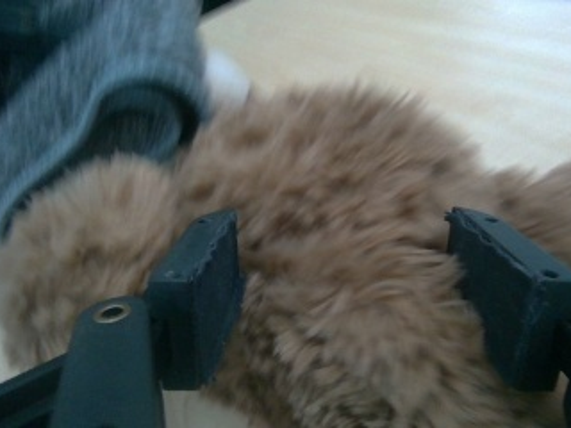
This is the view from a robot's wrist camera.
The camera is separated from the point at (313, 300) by 4 in.
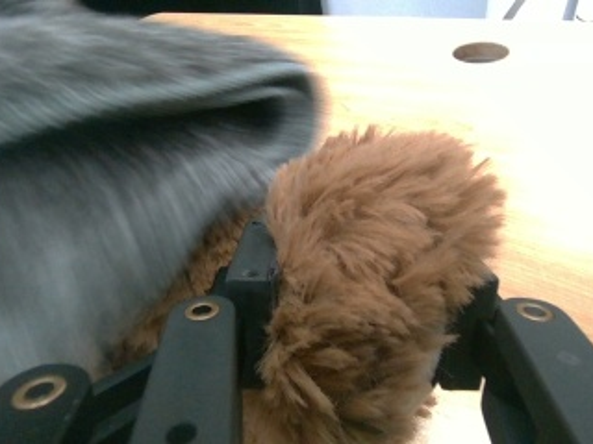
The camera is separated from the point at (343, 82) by 15 in.
